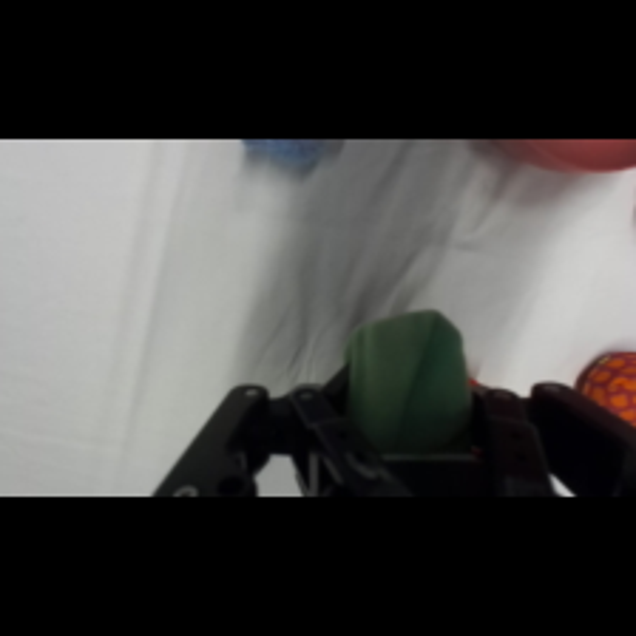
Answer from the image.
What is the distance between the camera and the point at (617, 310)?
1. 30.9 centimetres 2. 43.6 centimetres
1.
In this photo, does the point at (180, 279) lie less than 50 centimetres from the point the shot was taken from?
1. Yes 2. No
1.
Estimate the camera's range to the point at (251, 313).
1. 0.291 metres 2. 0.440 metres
1.
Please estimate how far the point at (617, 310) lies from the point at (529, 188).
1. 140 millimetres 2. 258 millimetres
1.
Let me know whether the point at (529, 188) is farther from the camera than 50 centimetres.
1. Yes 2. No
2.
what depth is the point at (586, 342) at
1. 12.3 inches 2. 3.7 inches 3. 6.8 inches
1.
